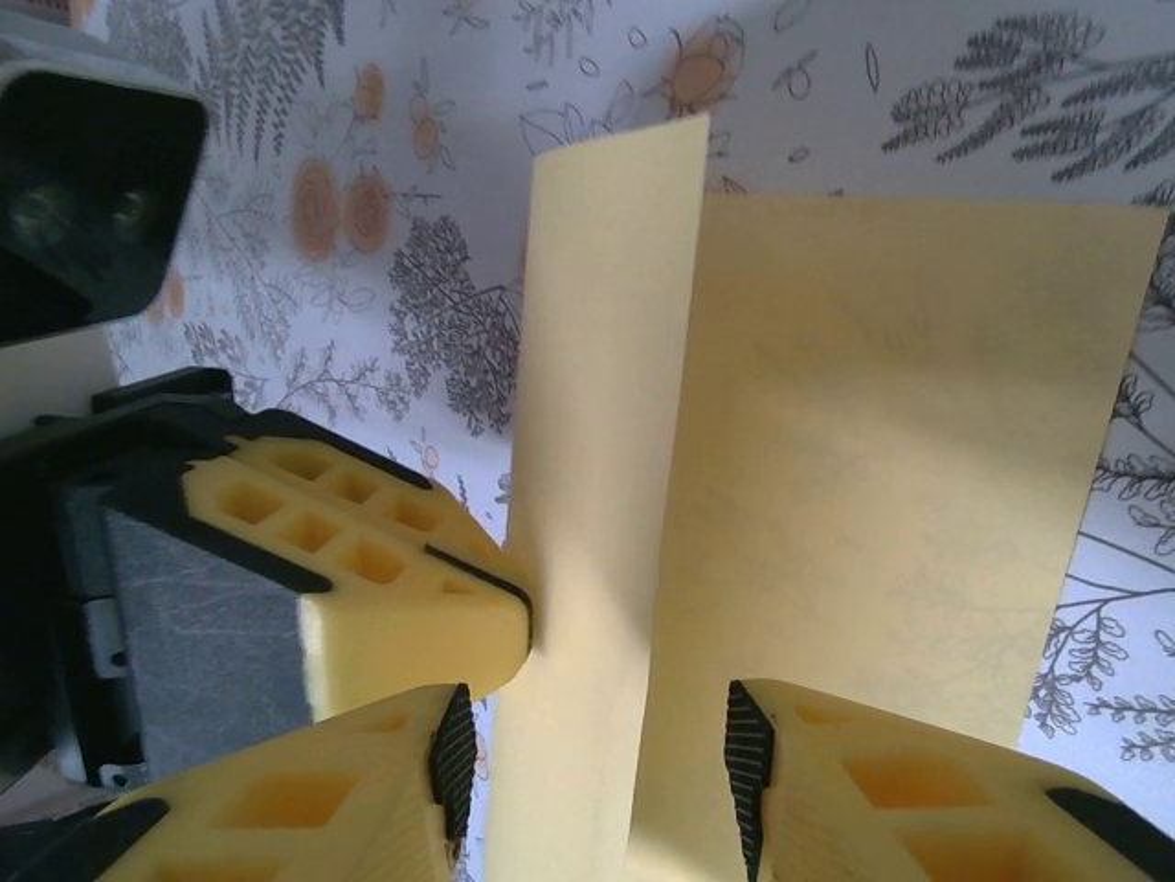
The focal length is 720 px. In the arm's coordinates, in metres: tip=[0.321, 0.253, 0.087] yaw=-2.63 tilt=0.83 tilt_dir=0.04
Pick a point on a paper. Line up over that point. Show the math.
Paper: pixel (891, 394)
Going straight down, the gripper lands at: (850, 586)
Offset right in the picture ~ 0.008 m
Offset up in the picture ~ 0.039 m
Picture right, in the arm's axes = (cos(yaw), sin(yaw)) = (cos(-2.63), sin(-2.63)) = (-0.872, -0.490)
Picture up, in the arm's axes = (-sin(yaw), cos(yaw)) = (0.490, -0.872)
Move = offset right * picture right + offset up * picture up = 0.008 * (-0.872, -0.490) + 0.039 * (0.490, -0.872) = (0.012, -0.038) m
Goal = tip + move = (0.321, 0.253) + (0.012, -0.038) = (0.333, 0.215) m
Length of the move = sqrt(0.012**2 + (-0.038)**2) = 0.040 m
Lined up before moving (within 0.02 m)? 0.040 >= 0.02, so no
